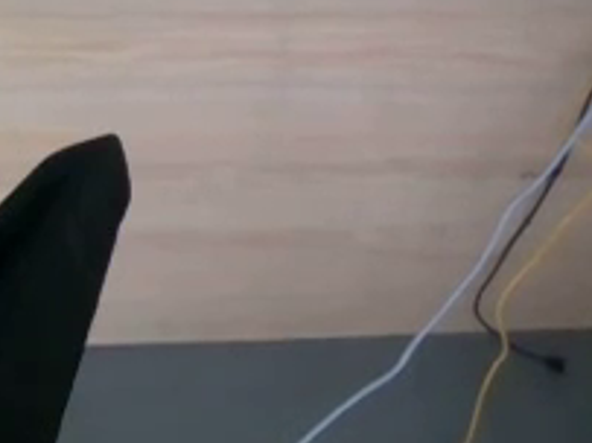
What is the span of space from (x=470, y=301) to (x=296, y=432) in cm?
26.4

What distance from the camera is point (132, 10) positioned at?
3.019 feet

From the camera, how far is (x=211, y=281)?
3.930 ft

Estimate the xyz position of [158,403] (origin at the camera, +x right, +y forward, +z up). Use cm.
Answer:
(-15.8, 122.3, -22.2)

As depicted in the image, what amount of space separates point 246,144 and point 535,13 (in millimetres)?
325

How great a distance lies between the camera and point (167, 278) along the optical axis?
1194mm

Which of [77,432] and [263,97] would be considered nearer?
[263,97]

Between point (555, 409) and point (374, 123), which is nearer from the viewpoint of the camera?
point (374, 123)

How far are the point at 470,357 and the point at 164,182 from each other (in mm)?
442

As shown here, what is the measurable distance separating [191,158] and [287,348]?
0.321 m

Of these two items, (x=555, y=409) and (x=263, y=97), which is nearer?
(x=263, y=97)

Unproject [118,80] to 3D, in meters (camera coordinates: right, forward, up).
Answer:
(-0.165, 0.979, 0.133)

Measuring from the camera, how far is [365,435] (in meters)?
1.177

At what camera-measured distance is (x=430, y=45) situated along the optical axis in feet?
3.070

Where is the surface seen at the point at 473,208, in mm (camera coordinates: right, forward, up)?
(204, 1098, 11)

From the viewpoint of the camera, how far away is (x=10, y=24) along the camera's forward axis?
0.936 m

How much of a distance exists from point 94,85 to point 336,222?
30.6 cm

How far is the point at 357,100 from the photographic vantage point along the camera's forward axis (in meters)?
0.989

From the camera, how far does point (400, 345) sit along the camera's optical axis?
124.6 centimetres

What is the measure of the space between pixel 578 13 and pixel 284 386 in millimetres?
584

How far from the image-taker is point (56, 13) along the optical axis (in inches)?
36.45
